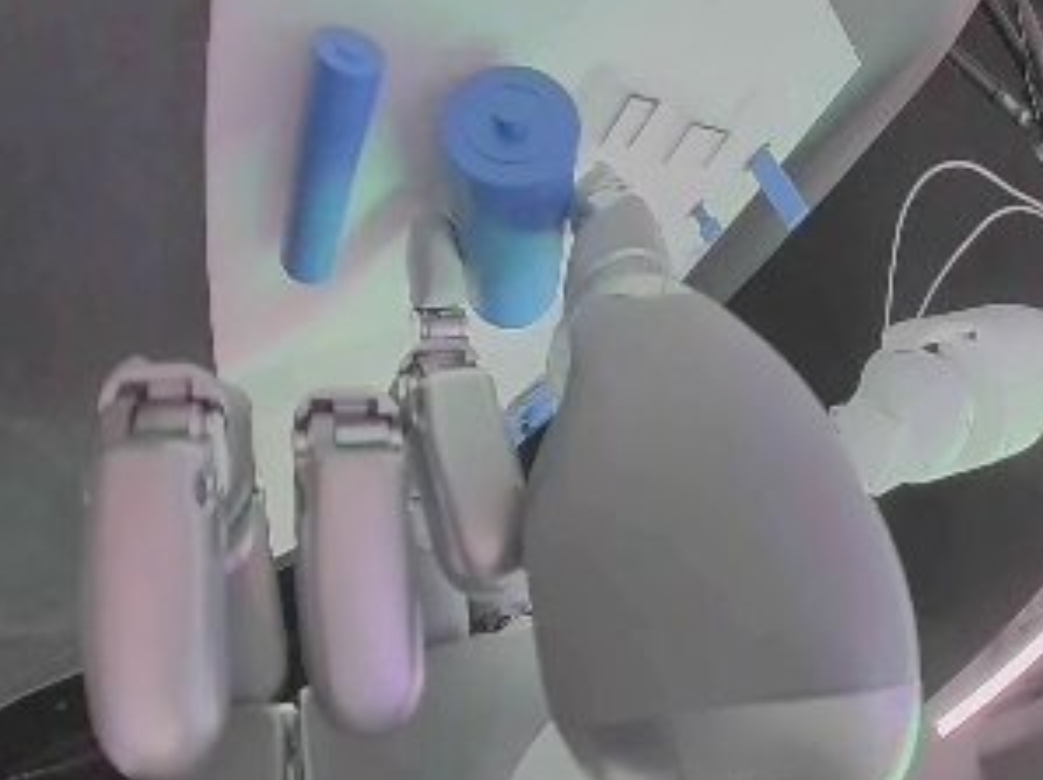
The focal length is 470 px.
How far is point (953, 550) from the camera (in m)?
0.81
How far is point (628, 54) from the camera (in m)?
0.14
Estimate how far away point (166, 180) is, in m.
0.08
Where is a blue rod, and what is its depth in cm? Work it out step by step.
Position in the image: (334, 148)
Edge pixels: (303, 283), (353, 32)
Size in the image = sqrt((353 - 303)^2 + (283 - 32)^2) = 256 px
True size ≈ 4.8 cm
Depth = focal length * true size / size in the image = 470 * 4.8 / 256 = 8.8 cm
